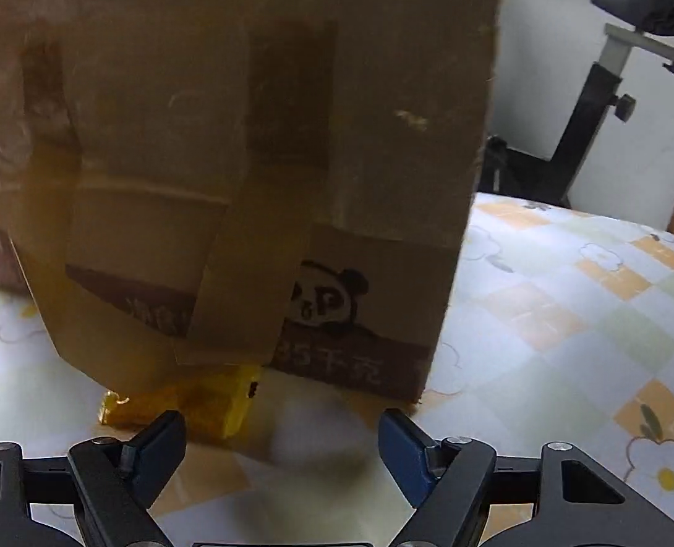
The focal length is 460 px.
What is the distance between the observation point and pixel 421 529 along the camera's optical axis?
0.062m

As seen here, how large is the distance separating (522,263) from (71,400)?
0.298 metres

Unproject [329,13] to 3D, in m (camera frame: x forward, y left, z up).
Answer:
(0.121, 0.000, 0.077)

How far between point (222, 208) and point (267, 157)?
0.095 ft

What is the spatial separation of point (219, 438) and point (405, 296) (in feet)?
0.309

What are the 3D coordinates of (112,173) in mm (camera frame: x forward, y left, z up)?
(169, 90, 43)

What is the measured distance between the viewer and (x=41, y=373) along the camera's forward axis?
19.7cm

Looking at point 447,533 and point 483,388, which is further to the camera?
point 483,388

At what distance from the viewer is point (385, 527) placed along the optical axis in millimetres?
150

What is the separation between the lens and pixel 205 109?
0.146 m

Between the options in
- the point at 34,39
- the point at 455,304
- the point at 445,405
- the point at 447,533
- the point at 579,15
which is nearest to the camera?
the point at 447,533

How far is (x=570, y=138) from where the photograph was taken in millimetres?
807

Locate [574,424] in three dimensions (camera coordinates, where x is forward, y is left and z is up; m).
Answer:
(0.193, -0.117, -0.069)

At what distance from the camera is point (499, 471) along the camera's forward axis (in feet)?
0.281

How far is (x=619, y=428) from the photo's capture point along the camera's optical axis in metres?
0.191

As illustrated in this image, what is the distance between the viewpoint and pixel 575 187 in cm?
107.7

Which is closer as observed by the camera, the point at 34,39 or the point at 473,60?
the point at 473,60

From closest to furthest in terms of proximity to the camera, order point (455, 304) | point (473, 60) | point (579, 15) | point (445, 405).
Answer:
point (473, 60), point (445, 405), point (455, 304), point (579, 15)

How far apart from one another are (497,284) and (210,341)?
20.6 cm

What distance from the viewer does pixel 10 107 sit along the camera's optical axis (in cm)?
16.4

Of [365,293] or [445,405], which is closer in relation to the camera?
[365,293]

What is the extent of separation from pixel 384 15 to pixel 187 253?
0.120 metres

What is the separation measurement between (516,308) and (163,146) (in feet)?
0.714
